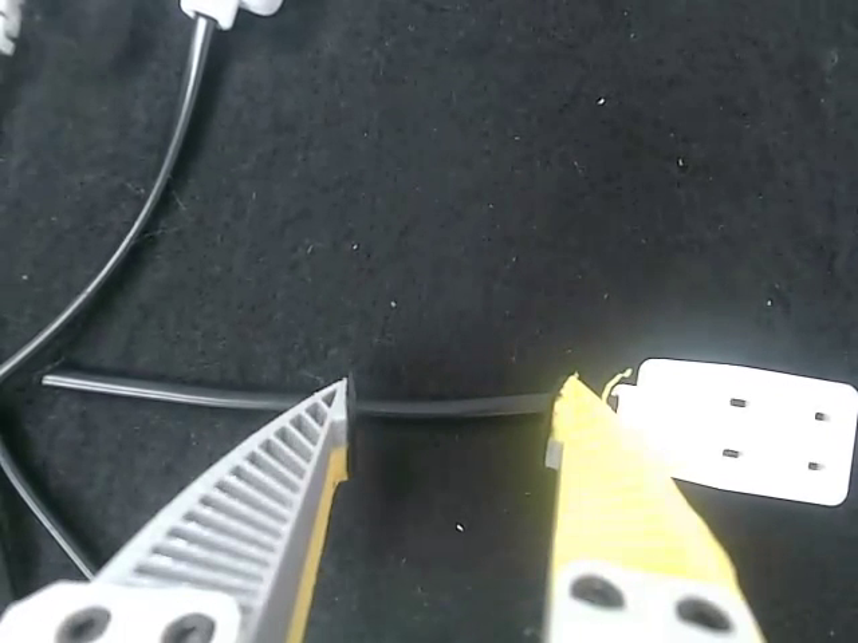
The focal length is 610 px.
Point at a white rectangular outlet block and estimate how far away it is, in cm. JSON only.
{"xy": [743, 429], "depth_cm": 14.3}
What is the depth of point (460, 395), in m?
0.153
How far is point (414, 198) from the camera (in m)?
0.155
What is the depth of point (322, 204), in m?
0.151
